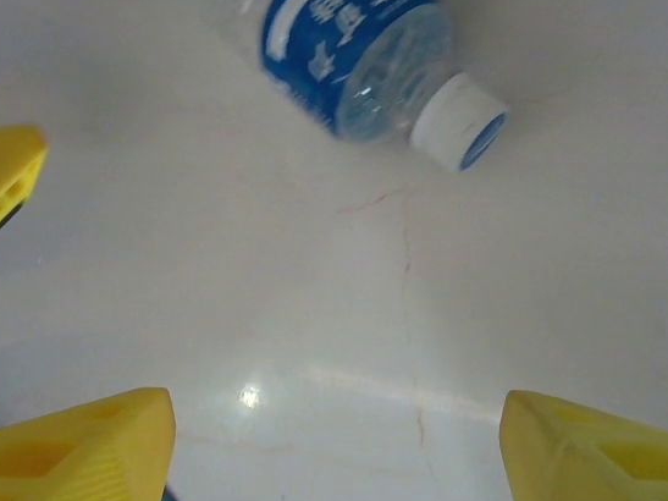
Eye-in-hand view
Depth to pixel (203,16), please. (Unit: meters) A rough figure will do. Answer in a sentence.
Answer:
The camera sees pixel (203,16) at a depth of 0.26 meters.
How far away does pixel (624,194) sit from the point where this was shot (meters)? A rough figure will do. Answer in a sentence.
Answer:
Looking through the camera, pixel (624,194) is about 0.18 meters away.
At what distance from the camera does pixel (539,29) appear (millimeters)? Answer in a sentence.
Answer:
The distance from the camera to pixel (539,29) is 183 millimeters.
